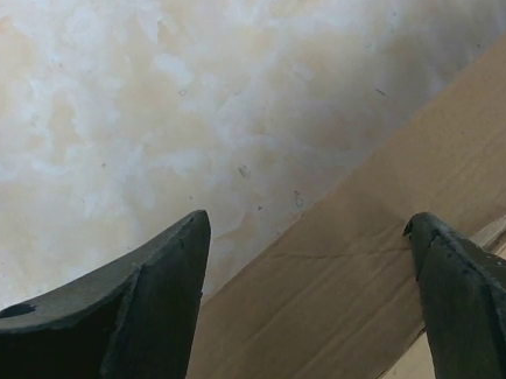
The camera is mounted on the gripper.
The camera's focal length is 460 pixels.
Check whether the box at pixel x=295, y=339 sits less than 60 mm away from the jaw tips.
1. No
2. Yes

2. Yes

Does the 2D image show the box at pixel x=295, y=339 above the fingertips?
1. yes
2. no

2. no

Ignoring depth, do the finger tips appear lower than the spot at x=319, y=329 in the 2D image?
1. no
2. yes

1. no

